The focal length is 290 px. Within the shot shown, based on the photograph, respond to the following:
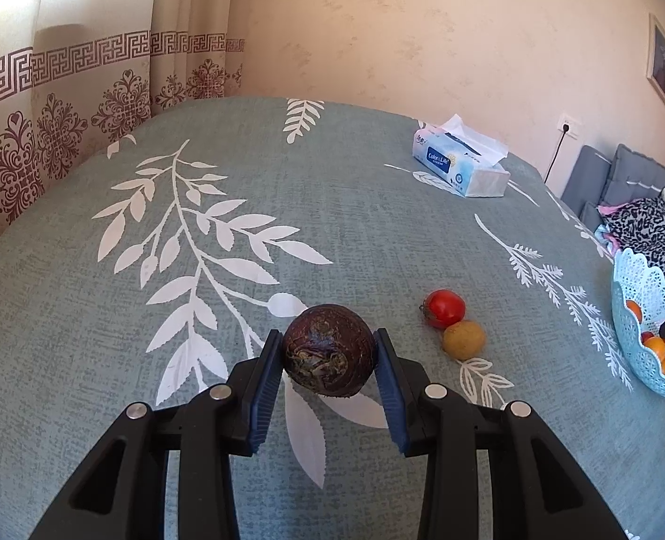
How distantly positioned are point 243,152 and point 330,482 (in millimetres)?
332

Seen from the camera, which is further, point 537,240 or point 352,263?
point 537,240

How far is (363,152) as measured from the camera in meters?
0.367

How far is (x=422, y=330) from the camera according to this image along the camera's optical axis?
0.580 ft

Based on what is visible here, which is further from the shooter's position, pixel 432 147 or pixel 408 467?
pixel 432 147

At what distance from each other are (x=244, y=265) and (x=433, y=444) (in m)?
0.162

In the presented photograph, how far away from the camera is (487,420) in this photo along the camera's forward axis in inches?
2.59

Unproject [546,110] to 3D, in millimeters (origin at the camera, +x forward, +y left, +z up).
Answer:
(922, -1017, 744)

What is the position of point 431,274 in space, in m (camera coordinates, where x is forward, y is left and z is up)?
(0.217, -0.077, -0.004)

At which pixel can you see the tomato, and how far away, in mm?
[445,308], 169 mm

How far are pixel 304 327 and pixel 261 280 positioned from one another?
0.289 ft

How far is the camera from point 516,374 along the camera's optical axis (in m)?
0.158

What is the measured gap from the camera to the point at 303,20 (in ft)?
2.419

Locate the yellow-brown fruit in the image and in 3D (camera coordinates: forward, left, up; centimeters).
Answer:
(463, 339), at (15.4, -7.7, -4.1)

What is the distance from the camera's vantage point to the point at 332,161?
12.98 inches

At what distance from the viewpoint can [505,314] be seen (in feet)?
0.650

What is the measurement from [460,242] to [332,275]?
0.451ft

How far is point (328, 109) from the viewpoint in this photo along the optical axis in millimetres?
437

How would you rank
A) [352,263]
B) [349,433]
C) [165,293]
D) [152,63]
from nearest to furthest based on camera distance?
[349,433] < [165,293] < [352,263] < [152,63]

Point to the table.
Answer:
(73,329)

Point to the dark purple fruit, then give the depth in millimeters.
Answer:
(329,350), 100 millimeters
